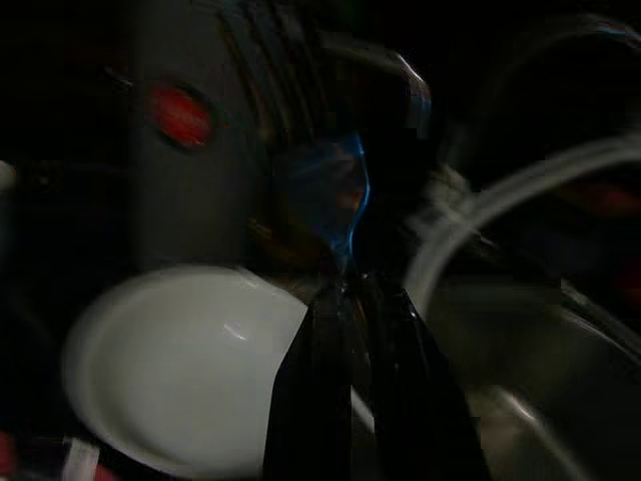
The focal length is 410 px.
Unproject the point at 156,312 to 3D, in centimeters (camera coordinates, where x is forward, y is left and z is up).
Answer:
(30.8, 12.3, -5.8)

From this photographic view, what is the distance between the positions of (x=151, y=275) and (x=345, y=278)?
251 mm

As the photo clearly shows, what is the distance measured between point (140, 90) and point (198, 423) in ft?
0.75

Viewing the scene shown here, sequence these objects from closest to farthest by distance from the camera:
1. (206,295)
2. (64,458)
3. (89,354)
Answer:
(64,458)
(89,354)
(206,295)

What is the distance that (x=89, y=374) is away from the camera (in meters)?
0.24

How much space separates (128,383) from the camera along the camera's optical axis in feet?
0.86

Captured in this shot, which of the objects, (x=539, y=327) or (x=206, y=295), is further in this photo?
(x=539, y=327)

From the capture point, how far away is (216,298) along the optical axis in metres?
0.33

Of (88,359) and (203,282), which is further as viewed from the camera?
(203,282)

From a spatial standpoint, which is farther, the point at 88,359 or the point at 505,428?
the point at 505,428

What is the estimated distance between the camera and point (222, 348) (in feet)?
1.03

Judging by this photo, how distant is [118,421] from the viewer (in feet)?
0.76

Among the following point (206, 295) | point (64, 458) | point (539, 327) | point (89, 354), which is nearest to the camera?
point (64, 458)

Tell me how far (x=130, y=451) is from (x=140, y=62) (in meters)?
0.24

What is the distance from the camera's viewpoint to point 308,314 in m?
0.09

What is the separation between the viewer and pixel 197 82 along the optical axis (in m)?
0.29

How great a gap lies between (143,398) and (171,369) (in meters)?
0.03

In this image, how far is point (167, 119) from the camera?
30.5 cm

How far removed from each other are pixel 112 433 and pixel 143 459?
0.02m

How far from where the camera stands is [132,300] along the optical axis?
29.9 cm

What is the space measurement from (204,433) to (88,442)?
2.38 inches

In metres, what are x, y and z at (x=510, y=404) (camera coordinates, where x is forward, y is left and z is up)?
(0.657, -0.300, -0.271)

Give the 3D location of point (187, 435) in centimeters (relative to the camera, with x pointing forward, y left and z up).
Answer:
(24.2, 7.9, -11.8)
